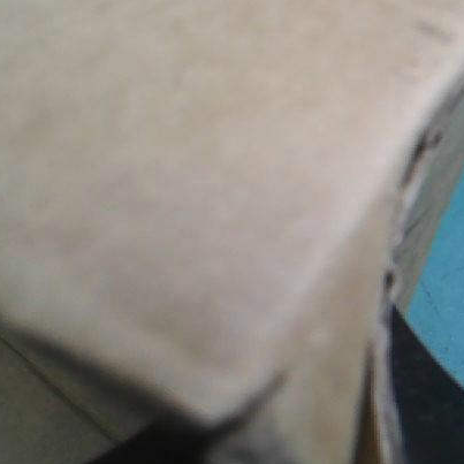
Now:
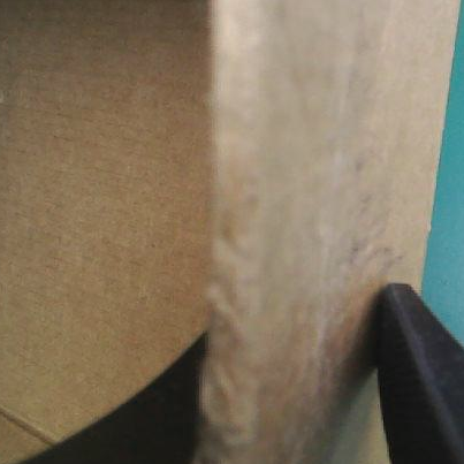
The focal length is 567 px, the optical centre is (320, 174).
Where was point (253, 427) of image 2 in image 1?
moved
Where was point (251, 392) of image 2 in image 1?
moved
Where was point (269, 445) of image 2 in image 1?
moved
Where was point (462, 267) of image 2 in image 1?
out of view
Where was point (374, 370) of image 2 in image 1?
moved
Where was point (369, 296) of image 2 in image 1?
moved
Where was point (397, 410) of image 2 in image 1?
on the gripper
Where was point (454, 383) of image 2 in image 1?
on the gripper
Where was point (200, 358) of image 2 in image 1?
on the gripper
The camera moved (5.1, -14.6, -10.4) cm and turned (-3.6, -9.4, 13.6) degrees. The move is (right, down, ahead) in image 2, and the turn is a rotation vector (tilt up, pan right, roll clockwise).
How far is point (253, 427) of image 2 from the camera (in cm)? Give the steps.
Same point in image 1: it moved, so can't triangulate
Depth by eye ≈ 7.8 cm
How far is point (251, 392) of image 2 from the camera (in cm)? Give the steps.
Same point in image 1: it moved, so can't triangulate
Depth by eye ≈ 7.7 cm
